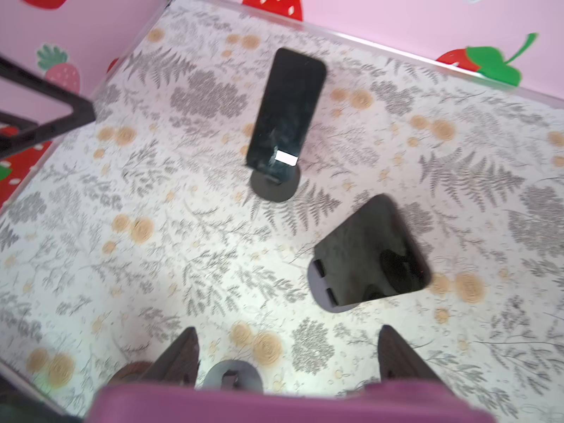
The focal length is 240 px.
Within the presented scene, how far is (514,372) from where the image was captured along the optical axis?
28.9cm

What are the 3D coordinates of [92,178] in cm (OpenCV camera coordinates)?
(-33.9, -5.5, 43.3)

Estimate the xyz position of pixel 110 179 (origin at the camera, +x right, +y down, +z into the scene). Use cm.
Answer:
(-30.4, -5.2, 42.9)

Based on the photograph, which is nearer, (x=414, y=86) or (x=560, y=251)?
(x=560, y=251)

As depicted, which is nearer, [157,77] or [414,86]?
[414,86]

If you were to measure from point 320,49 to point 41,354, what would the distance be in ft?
2.18

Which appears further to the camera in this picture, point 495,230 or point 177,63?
point 177,63

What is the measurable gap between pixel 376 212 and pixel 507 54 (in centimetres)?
45.9

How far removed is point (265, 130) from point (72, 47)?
0.47 meters

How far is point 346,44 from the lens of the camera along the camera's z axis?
472 millimetres

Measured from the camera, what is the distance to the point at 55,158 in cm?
45.4

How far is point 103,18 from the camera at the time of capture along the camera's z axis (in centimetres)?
49.9

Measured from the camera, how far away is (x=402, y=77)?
0.44 metres

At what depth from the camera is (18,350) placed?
35.9 cm

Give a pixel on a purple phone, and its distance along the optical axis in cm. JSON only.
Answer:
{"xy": [284, 402], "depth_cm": 5.2}

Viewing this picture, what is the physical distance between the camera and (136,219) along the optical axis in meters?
0.40

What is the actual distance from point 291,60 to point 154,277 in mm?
349

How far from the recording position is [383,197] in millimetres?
179
